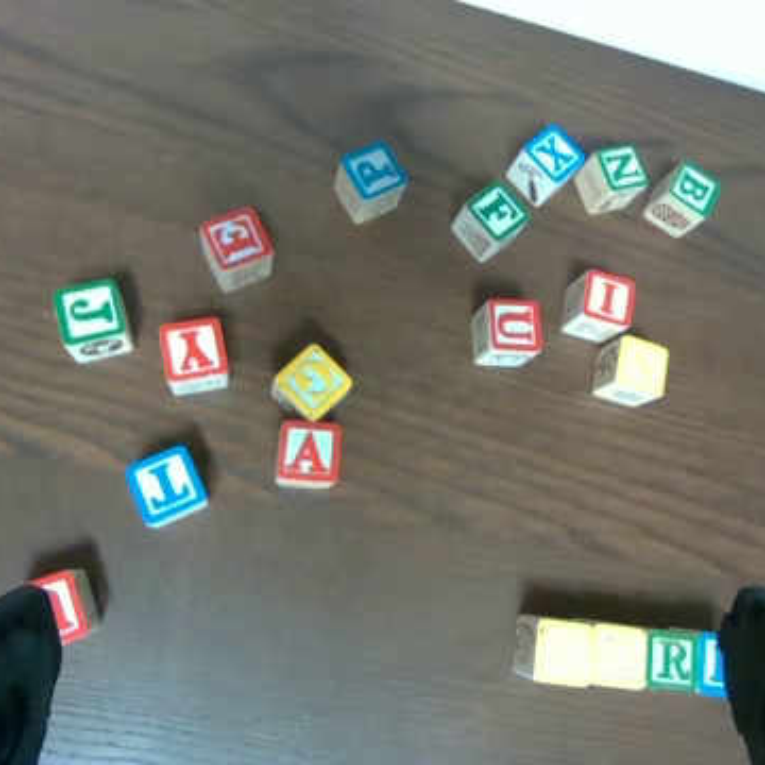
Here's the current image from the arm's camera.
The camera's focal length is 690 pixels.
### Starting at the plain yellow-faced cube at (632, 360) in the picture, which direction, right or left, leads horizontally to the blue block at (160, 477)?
left

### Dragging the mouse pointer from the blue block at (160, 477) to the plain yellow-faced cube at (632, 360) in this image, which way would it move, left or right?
right

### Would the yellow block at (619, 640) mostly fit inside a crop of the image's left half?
no

